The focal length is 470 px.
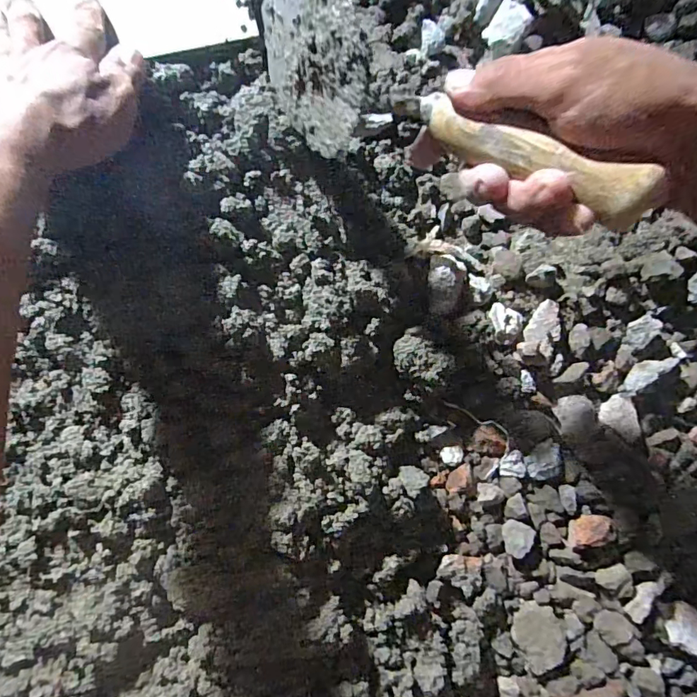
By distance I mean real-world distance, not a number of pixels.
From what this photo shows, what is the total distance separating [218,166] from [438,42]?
0.769 feet

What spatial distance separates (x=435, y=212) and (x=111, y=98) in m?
0.264

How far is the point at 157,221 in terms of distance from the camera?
350mm

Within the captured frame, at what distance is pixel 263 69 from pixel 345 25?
4.59 inches

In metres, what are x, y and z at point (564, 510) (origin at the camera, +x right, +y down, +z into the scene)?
(0.195, 0.147, 0.427)

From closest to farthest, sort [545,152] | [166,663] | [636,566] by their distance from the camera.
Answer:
[545,152] → [166,663] → [636,566]

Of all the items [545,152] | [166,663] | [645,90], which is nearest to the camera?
[645,90]

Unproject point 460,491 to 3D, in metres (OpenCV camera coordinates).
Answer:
(0.101, 0.129, 0.421)

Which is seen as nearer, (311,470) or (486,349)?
(311,470)

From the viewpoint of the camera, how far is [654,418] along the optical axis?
1.433ft

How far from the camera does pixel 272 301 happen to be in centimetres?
35.1

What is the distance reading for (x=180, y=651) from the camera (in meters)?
0.335

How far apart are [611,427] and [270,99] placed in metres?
0.398

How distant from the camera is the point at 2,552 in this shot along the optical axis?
31.6cm

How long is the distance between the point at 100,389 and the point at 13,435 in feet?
0.233

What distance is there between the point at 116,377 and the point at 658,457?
47.6cm

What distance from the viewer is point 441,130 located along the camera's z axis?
0.270m

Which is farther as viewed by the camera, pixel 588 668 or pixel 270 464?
pixel 588 668

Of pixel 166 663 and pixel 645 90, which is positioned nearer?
pixel 645 90

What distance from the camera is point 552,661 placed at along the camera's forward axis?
0.418 meters

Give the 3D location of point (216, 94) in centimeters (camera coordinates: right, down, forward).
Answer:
(-10.0, -19.1, 35.1)

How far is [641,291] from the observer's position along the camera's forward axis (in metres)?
0.437

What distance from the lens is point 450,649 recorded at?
0.397 meters
